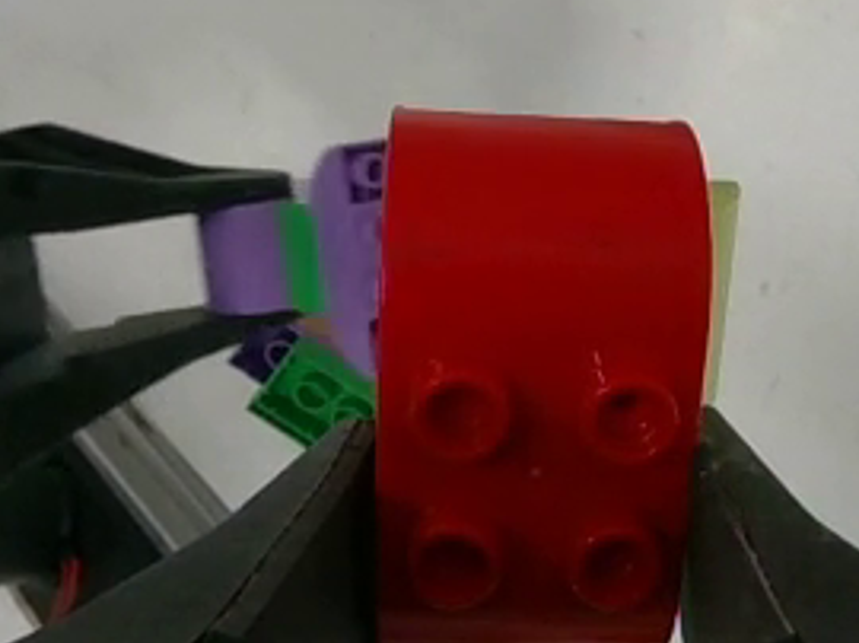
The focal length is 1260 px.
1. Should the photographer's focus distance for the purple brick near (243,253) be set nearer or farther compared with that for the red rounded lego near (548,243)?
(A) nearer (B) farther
(B) farther
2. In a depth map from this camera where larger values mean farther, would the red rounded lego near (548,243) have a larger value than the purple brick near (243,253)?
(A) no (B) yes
(A) no
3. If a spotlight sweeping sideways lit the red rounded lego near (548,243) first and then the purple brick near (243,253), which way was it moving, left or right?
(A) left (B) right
(A) left
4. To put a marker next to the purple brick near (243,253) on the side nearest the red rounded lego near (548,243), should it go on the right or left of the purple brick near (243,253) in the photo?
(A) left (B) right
(B) right
